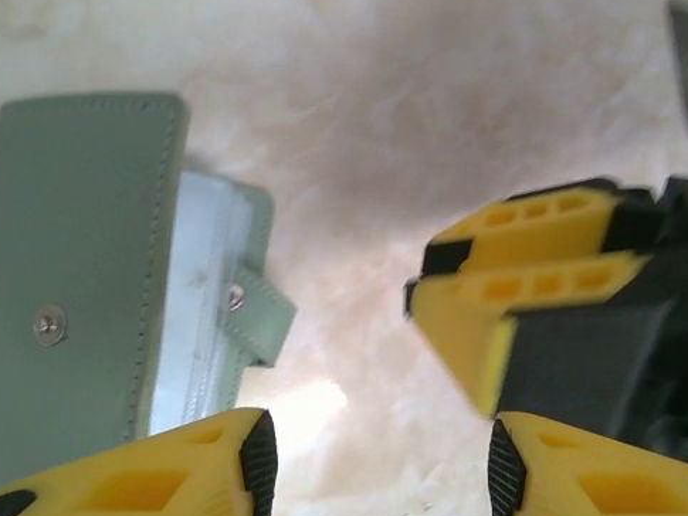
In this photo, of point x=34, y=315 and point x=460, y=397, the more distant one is point x=460, y=397.
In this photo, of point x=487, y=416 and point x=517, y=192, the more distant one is point x=517, y=192.
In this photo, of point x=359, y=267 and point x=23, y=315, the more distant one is point x=359, y=267.
